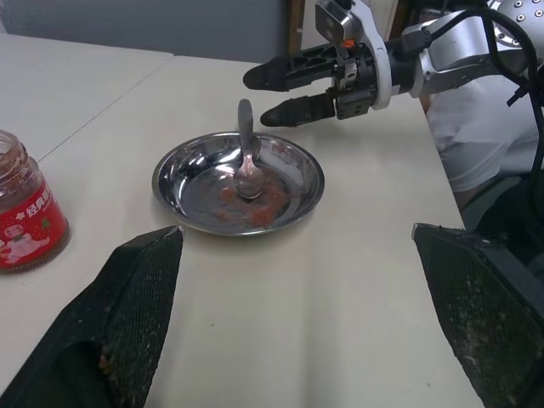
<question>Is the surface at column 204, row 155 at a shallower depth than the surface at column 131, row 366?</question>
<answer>No.</answer>
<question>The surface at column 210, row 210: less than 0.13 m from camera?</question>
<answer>No.</answer>
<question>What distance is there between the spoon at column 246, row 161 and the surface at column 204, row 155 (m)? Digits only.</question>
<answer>0.042</answer>
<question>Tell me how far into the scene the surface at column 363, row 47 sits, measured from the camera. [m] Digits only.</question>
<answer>0.285</answer>
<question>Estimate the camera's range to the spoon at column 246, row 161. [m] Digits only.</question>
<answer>0.294</answer>
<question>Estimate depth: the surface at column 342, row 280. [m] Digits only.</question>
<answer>0.229</answer>
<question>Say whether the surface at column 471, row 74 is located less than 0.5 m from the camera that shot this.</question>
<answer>Yes.</answer>
